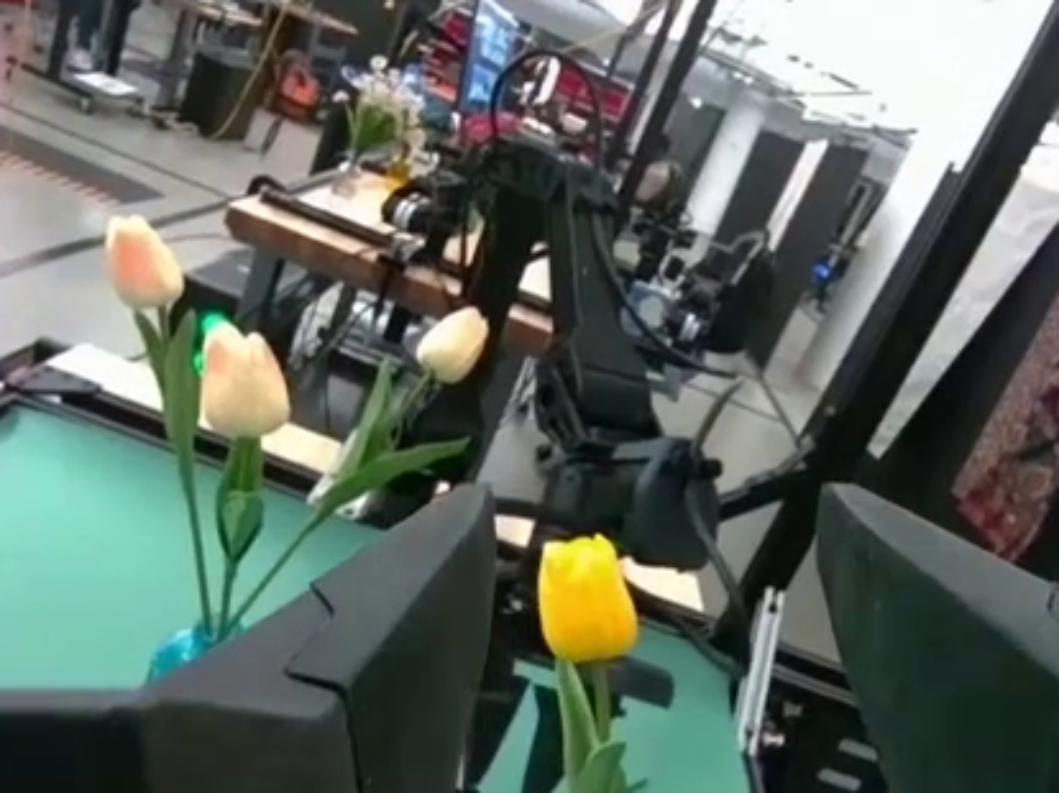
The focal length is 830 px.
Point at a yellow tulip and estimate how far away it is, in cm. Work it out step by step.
Position in the image: (589, 615)
Edge pixels: (575, 538), (596, 662)
Size in the image = √((596 − 575)² + (662 − 538)²) = 126 px
Physical size ≈ 4.6 cm
Depth = focal length × physical size / size in the image = 830 × 4.6 / 126 = 30.3 cm
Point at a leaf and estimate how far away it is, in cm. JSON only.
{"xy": [395, 464], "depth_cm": 49.8}
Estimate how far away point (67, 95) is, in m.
5.026
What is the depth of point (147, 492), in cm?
73.3
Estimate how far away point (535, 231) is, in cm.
70.1
